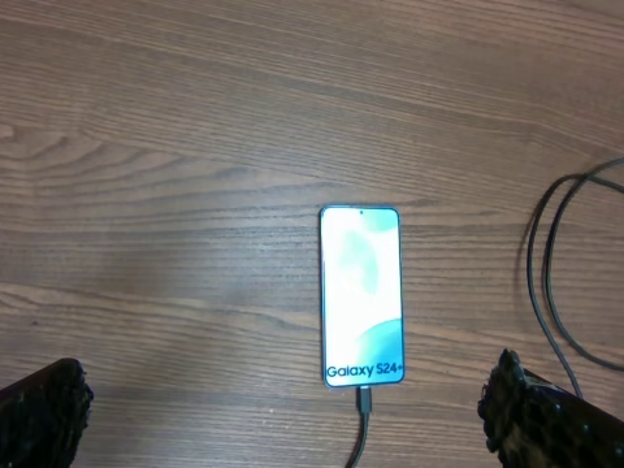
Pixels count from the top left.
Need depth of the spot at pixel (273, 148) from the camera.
377 mm.

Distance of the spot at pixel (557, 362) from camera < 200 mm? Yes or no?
No.

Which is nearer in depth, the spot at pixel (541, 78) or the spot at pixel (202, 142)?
The spot at pixel (202, 142).

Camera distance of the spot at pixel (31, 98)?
328 mm.

